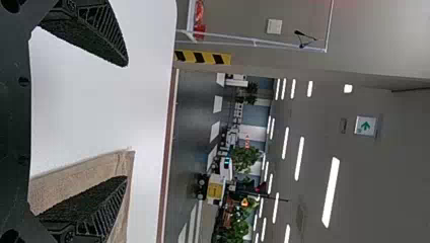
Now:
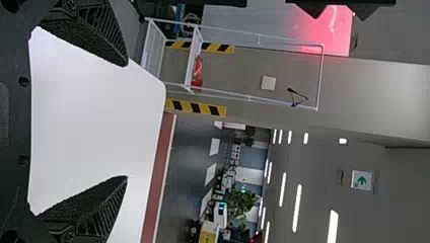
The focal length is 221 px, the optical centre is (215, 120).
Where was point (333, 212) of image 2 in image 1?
[334, 159]
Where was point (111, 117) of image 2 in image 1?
[128, 16]
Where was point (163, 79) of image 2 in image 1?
hidden
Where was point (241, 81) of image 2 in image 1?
[246, 26]
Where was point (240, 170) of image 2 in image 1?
[244, 128]
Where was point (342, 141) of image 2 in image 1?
[347, 89]
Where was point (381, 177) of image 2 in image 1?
[385, 121]
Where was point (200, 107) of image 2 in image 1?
[204, 57]
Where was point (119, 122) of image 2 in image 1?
[136, 24]
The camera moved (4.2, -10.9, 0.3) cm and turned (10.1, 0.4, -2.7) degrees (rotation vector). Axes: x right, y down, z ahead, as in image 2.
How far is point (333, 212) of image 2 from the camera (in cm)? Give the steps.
Same point in image 1: (334, 159)
Lens distortion: small
Without the rotation = (334, 159) rotated by (-10.1, -0.4, 2.7) degrees = (335, 207)
Shift in y = 207 - 212 = -5 px, too small to triangulate
Estimated depth: about 370.2 cm
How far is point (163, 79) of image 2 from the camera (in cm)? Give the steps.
Same point in image 1: hidden, so can't triangulate
Estimated depth: about 222.2 cm
